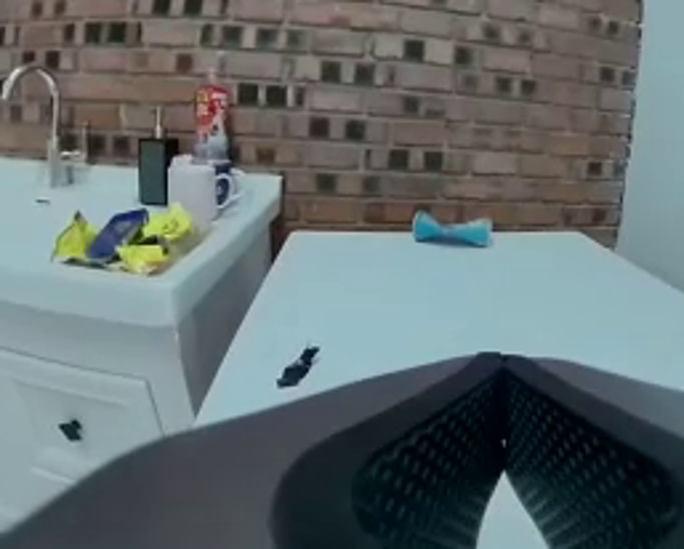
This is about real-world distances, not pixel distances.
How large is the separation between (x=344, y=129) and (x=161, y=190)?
386mm

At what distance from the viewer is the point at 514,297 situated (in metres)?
0.51

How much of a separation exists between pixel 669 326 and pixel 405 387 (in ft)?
1.56

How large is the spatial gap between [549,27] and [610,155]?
14.18 inches

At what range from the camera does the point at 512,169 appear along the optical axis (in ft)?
2.73

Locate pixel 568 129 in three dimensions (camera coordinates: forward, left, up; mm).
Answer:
(781, -511, 325)

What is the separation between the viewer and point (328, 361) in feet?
1.36

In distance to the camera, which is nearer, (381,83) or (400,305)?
(400,305)

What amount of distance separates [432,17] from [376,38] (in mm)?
130

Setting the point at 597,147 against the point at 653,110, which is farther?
the point at 597,147

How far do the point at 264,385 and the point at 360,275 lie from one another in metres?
0.25

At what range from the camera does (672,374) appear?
12.49 inches

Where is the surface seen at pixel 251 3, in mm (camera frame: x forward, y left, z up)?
(753, 227, 537)

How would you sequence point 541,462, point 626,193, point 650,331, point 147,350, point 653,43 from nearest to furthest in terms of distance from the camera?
point 541,462 → point 650,331 → point 147,350 → point 653,43 → point 626,193

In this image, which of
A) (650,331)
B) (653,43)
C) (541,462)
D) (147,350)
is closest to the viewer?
(541,462)

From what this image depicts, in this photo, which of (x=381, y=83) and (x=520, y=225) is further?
(x=520, y=225)

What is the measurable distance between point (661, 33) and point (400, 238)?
0.76 m

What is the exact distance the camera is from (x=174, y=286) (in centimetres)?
45.9

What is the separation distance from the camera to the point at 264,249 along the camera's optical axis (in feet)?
2.82

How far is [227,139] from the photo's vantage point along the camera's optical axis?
809 mm

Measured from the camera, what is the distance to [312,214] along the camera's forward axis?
91.6cm

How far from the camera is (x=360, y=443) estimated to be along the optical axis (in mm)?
75

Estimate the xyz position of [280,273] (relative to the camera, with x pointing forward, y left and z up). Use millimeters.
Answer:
(607, 86, 1)
